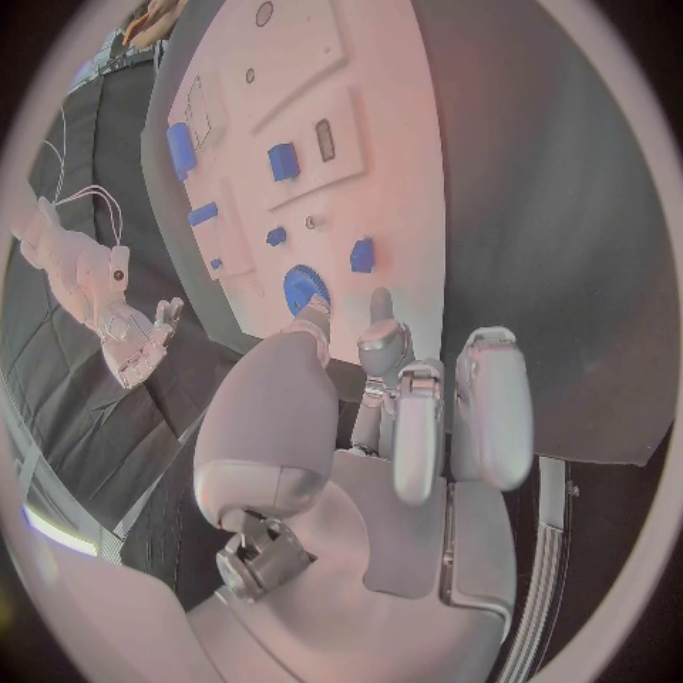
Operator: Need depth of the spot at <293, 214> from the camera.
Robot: The distance from the camera to the spot at <293, 214> is 6.6 inches.
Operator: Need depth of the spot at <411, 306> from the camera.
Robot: The distance from the camera to the spot at <411, 306> is 6.3 inches.
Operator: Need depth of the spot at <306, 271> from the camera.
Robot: The distance from the camera to the spot at <306, 271> is 7.6 inches.
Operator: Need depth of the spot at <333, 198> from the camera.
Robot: The distance from the camera to the spot at <333, 198> is 5.5 inches.
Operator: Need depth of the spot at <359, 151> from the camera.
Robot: The distance from the camera to the spot at <359, 151> is 4.2 inches.
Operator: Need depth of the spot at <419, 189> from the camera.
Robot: The distance from the camera to the spot at <419, 189> is 4.2 inches.
